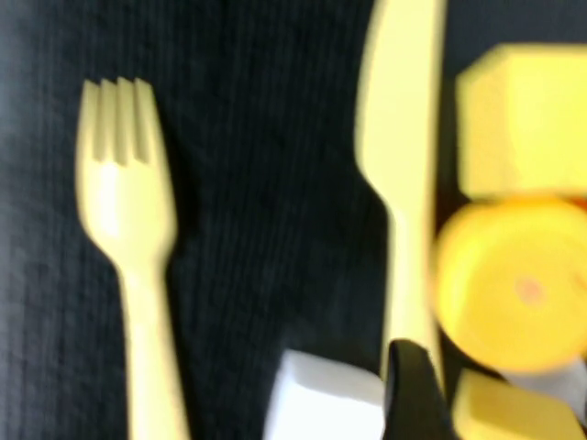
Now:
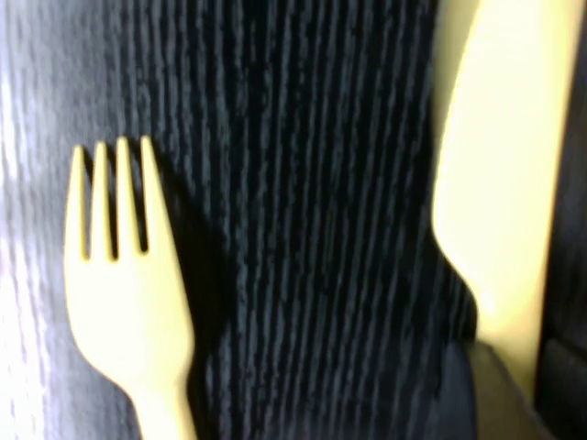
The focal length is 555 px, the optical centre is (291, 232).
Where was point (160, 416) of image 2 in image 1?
[137, 283]
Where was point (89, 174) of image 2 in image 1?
[100, 103]
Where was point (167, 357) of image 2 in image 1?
[149, 237]
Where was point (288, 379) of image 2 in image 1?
on the gripper
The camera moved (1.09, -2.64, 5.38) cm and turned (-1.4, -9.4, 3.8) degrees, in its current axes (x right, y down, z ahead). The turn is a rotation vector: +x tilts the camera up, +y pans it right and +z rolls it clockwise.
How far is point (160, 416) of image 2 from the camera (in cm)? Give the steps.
In image 1: (137, 283)
Lens distortion: small
Corrected for the turn = (137, 283) rotated by (1.4, 9.4, -3.8) degrees = (235, 275)
Disparity in y = 275 - 416 = -141 px
Pixels from centre = 275 - 232 = 43 px
Depth = (focal length * move down - pixels from centre * move ahead) / disparity = (555 * (-2.64) - 43 * 5.38) / (-141) = (-1465.2 - 231.34) / (-141) = -1696.54 / (-141) = 12.0 cm
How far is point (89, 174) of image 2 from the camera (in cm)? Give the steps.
In image 1: (100, 103)
Lens distortion: small
Corrected for the turn = (100, 103) rotated by (1.4, 9.4, -3.8) degrees = (188, 104)
Disparity in x = 188 - 89 = 99 px
Pixels from centre = 188 - 291 = -103 px
Depth = (focal length * move right - pixels from centre * move ahead) / disparity = (555 * 1.09 - (-103) * 5.38) / 99 = (604.95 - (-554.14)) / 99 = 1159.09 / 99 = 11.7 cm
